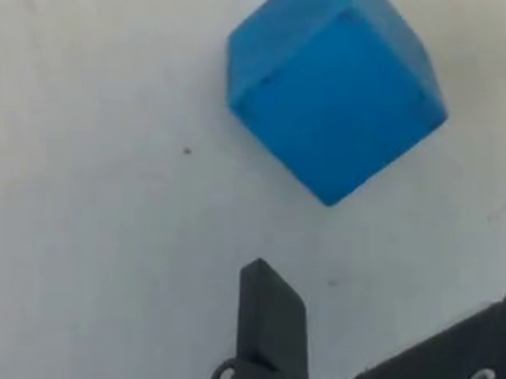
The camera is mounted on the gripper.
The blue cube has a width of 6.2 centimetres.
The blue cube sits 28.6 centimetres from the camera.
